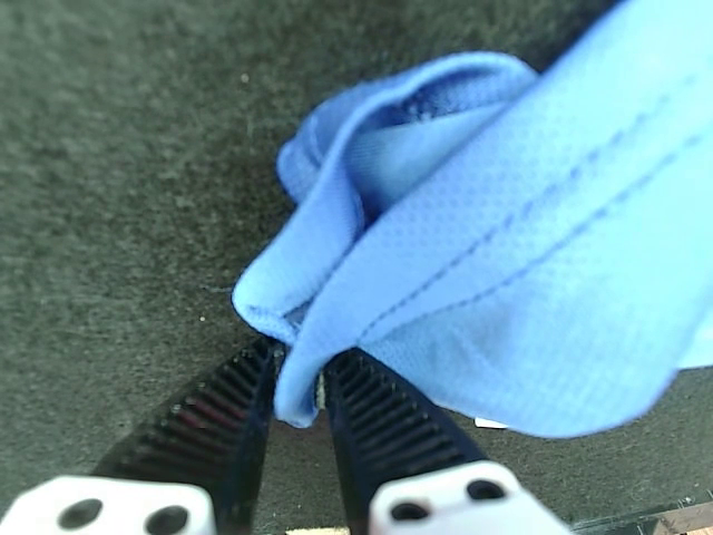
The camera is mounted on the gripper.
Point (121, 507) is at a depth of 7.0 cm.
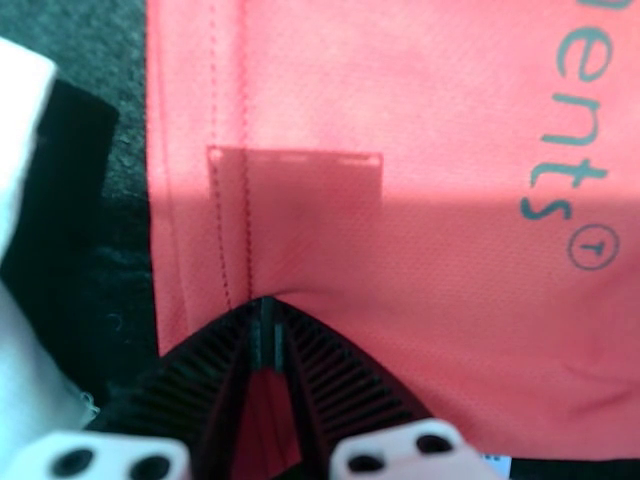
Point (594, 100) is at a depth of 11.8 cm.
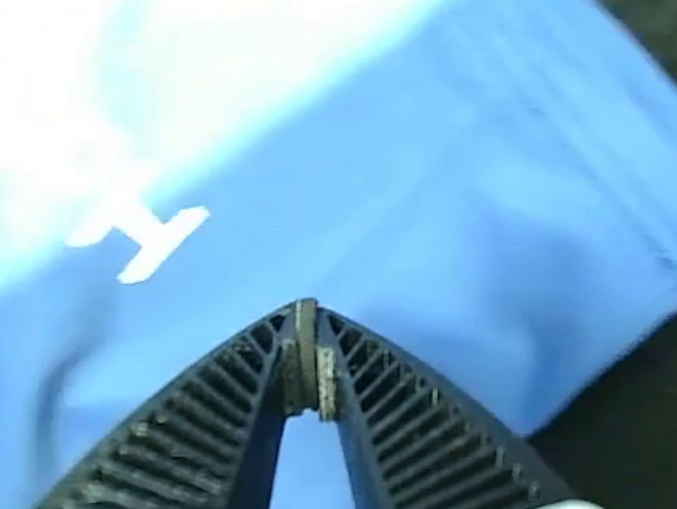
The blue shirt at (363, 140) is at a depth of 16.6 cm.
